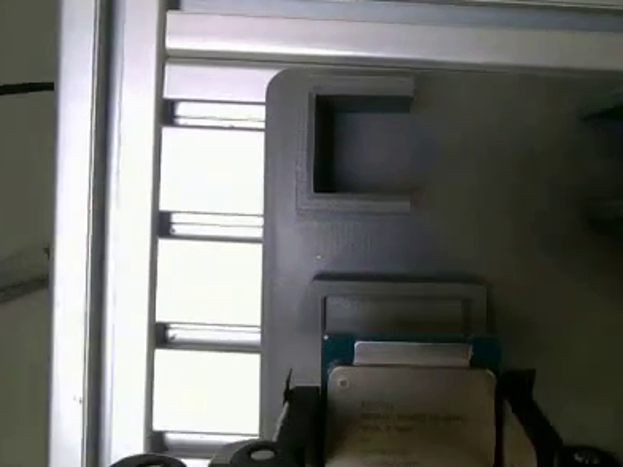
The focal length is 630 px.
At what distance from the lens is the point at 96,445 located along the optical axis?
23.6 cm

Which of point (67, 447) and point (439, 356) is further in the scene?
point (67, 447)

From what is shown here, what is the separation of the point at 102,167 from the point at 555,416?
18.2 cm

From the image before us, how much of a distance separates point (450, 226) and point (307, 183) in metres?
0.061

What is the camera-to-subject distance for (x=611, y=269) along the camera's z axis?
0.209 m

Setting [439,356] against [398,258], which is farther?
[398,258]

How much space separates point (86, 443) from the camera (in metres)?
0.234

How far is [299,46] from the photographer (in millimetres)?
218

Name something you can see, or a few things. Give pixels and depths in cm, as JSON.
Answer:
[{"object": "cpu", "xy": [412, 450], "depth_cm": 15.4}, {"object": "grey fixture plate", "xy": [518, 242], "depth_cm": 21.1}]

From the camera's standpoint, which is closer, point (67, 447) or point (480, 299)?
point (480, 299)

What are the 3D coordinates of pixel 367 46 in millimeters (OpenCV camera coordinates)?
(20, -65, 216)

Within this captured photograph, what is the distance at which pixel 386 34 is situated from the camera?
0.216 metres

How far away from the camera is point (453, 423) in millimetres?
153

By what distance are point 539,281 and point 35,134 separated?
1005 millimetres

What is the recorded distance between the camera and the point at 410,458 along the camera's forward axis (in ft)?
0.507

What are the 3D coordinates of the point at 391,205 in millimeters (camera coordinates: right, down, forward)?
(23, -8, 177)

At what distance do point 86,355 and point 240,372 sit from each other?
55 millimetres

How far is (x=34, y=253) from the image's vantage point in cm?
106.4
